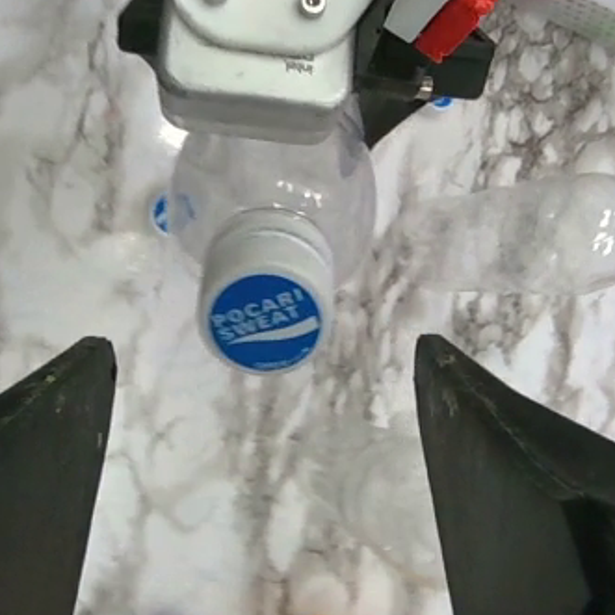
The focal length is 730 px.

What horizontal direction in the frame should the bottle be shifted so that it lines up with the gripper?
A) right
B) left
B
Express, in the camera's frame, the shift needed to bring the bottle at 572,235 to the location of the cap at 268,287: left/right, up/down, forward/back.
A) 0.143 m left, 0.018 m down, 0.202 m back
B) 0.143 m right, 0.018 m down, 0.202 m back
A
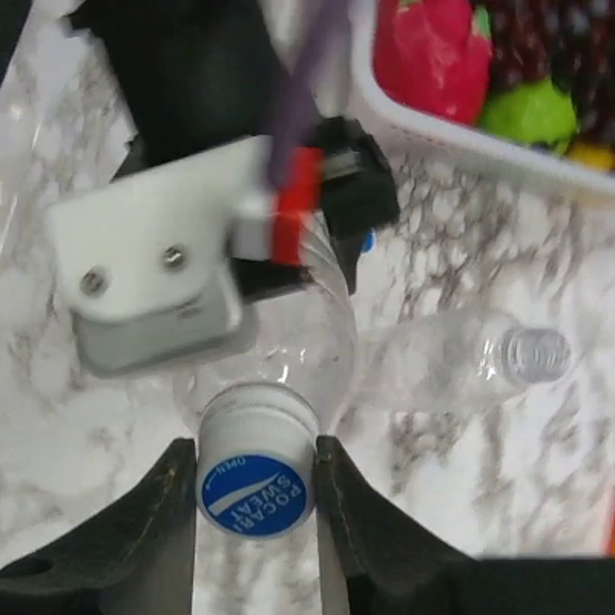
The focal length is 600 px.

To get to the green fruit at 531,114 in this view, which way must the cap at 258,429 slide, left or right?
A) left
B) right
B
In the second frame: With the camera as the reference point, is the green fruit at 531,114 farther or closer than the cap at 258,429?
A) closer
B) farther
B
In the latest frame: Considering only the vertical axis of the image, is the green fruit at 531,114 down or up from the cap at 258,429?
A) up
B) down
A
